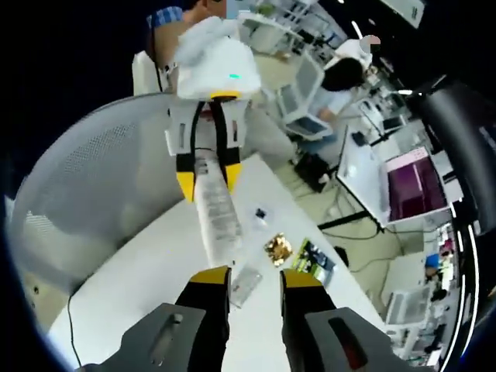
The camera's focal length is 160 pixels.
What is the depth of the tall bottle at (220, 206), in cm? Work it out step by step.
True size ~ 4.3 cm
Endpoints: (198, 211), (233, 204)
Apparent size = sqrt((233 - 198)**2 + (211 - 204)**2) = 36 px
Distance from the camera = focal length * true size / apparent size = 160 * 4.3 / 36 = 19.1 cm
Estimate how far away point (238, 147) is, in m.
0.201
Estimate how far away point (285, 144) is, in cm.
86.9
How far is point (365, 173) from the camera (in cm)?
45.1
